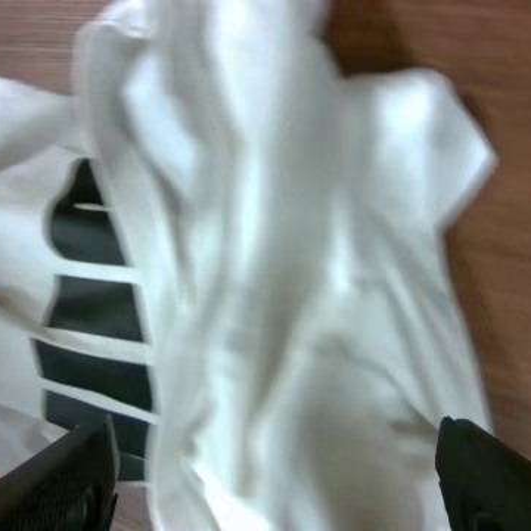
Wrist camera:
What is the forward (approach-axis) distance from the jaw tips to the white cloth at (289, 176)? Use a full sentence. Moving straight along its axis, the tool tip reaches the level of the white cloth after 8.5 cm.
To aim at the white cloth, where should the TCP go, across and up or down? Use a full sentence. To point right at the white cloth, I need to shift 0.0 cm right and 3.2 cm up.
